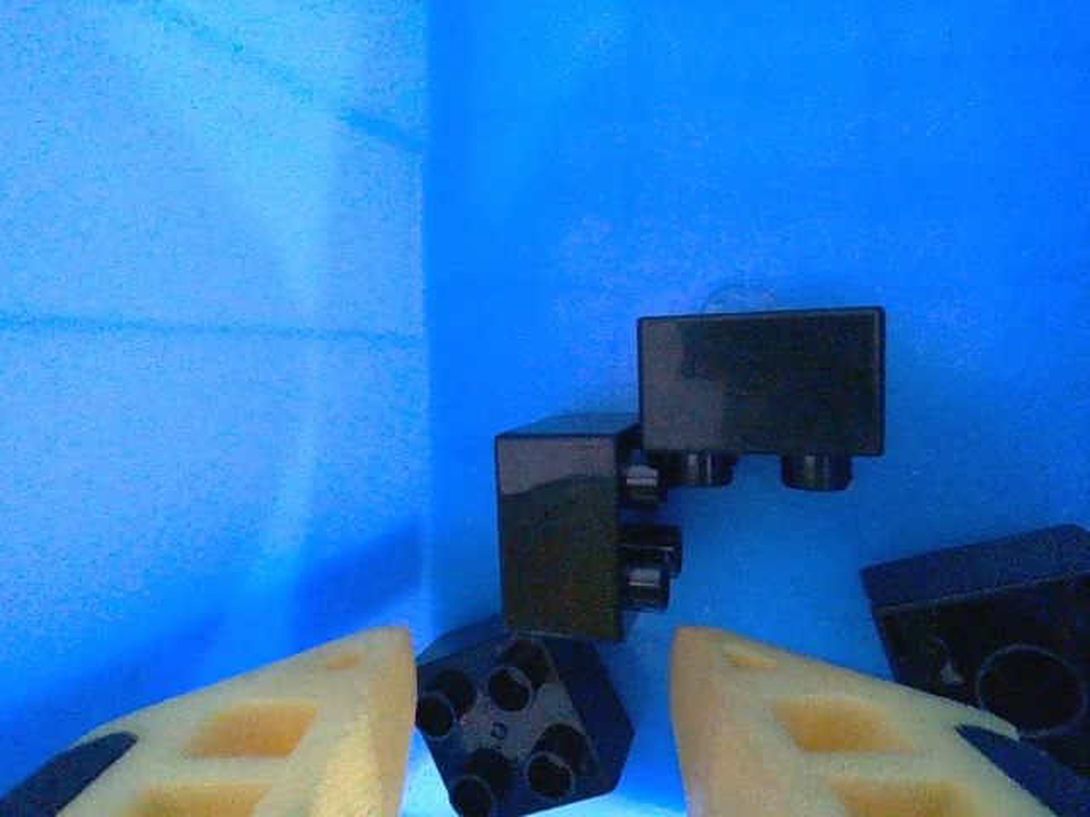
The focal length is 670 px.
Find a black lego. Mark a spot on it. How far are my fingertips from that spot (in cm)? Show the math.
Where the fingertips would meet: pixel (541, 663), depth ≈ 9.3 cm
Black lego: pixel (520, 734), depth ≈ 11.9 cm
Ahead = object depth − fingertip depth = 11.9 − 9.3 = 2.6 cm
Right of the fingertips ≈ -0.3 cm
Down from the fingertips ≈ 2.3 cm
Distance = √(ahead² + right² + down²) = √(2.6² + (-0.3)² + 2.3²) = 3.5 cm
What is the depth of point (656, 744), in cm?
12.9
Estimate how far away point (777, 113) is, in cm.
11.3
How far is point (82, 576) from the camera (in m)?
0.076
